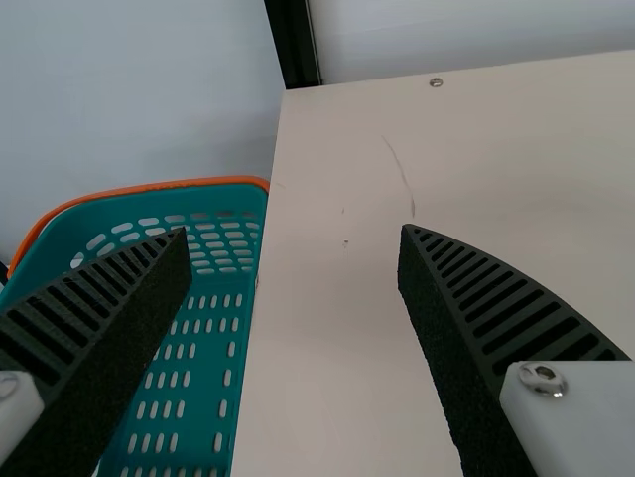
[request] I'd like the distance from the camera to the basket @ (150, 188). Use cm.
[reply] Close to 46.3 cm.
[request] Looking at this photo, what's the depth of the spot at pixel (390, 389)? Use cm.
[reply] Roughly 24.4 cm from the viewpoint.
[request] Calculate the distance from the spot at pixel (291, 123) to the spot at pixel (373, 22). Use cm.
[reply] They're about 15.1 cm apart.
